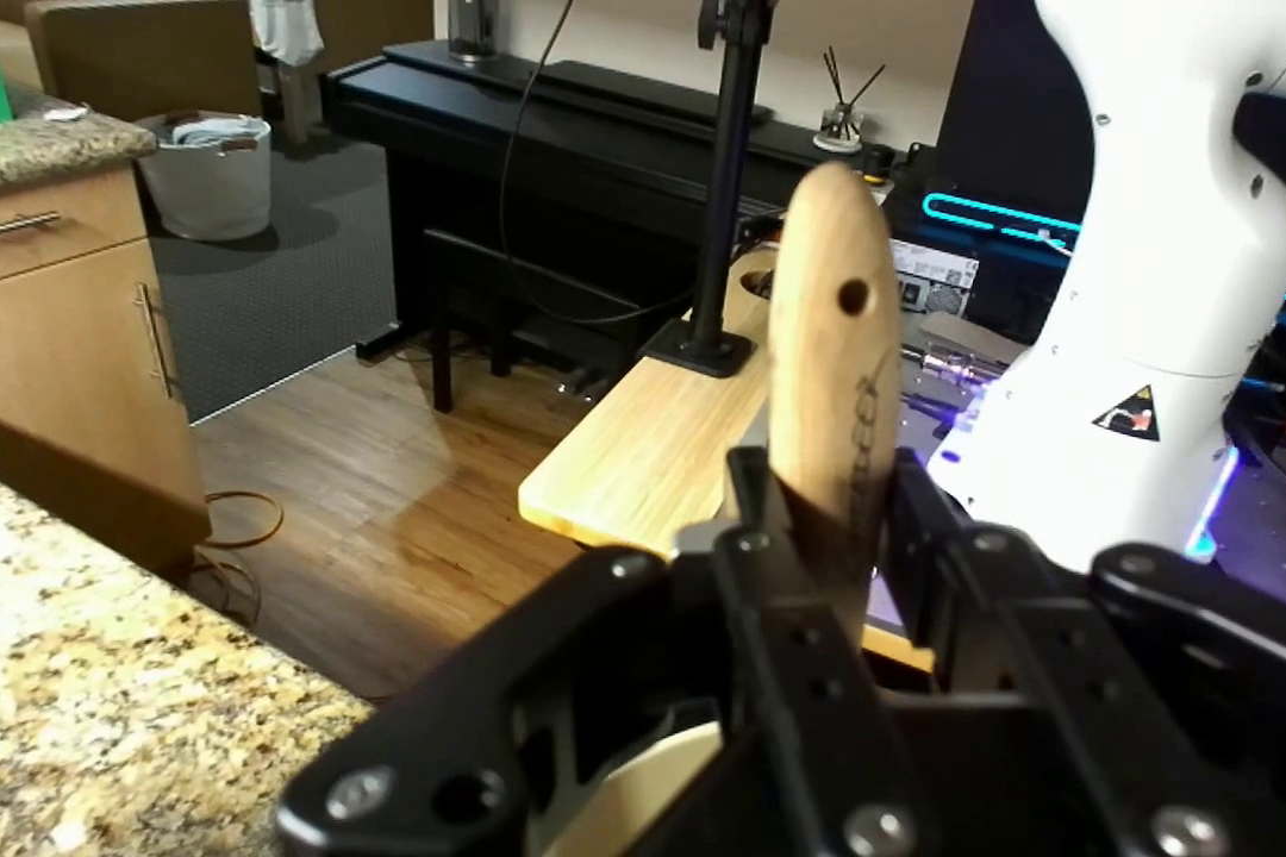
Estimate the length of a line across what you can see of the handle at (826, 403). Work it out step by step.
Physical size: about 2.2 cm
Edge pixels: (769, 403), (898, 403)
Apparent size = 898 - 769 = 129 px
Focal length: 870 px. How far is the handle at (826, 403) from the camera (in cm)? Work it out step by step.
Depth = focal length * physical size / apparent size = 870 * 2.2 / 129 = 14.8 cm
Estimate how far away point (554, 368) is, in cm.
244.1
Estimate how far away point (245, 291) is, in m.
2.591
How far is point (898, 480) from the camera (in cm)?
15.2
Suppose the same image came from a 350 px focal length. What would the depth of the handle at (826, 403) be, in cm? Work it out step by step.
Depth = focal length * physical size / apparent size = 350 * 2.2 / 129 = 6.0 cm
